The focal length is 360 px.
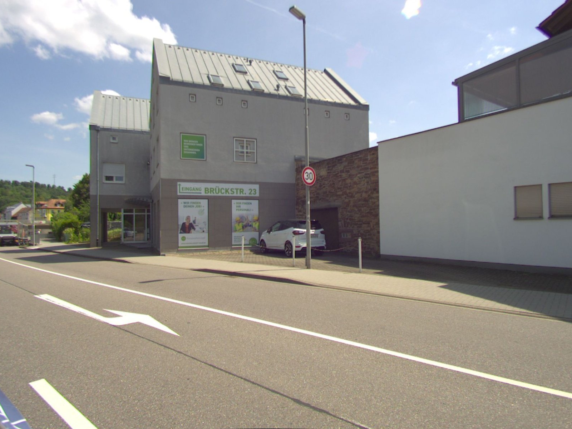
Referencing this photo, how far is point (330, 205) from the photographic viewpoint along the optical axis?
17516mm

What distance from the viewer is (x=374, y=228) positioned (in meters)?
15.2

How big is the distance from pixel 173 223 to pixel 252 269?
24.2ft

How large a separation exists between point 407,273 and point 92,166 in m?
23.4

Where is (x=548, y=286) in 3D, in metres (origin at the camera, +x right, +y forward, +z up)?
(5.89, 8.25, -1.58)

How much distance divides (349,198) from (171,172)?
28.5 feet

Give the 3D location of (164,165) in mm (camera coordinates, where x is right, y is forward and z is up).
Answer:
(-5937, 17247, 2323)

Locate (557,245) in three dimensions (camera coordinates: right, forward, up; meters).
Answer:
(7.09, 9.59, -0.79)

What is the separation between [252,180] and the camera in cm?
1909

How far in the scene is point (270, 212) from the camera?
19.5 metres

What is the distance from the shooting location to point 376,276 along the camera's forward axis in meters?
9.78

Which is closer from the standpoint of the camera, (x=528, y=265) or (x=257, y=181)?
(x=528, y=265)

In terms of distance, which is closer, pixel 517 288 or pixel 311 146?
pixel 517 288

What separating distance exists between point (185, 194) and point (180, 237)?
81.4 inches

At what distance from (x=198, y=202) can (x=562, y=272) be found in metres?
14.4

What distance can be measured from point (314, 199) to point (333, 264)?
6134mm

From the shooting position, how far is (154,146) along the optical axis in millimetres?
20711

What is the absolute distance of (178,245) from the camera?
1739 centimetres

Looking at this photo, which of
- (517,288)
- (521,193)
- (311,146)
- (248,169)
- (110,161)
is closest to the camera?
(517,288)

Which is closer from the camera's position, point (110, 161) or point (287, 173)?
point (287, 173)

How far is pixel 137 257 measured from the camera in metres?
17.6

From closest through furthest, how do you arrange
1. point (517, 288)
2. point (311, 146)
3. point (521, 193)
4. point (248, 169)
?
point (517, 288)
point (521, 193)
point (248, 169)
point (311, 146)

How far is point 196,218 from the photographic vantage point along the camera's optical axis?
17787 mm
